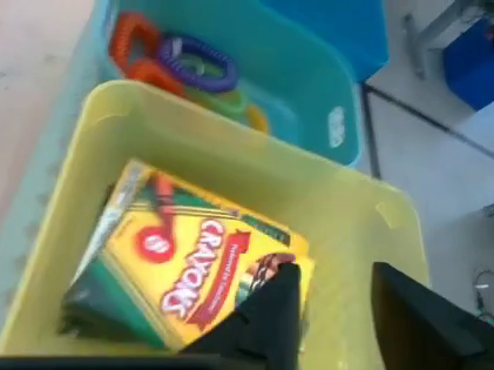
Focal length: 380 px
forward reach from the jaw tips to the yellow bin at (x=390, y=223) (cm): 13.4
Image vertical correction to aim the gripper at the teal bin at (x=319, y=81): up
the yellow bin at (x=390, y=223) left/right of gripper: right
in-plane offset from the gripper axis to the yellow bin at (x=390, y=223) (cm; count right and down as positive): 5.0, 3.7
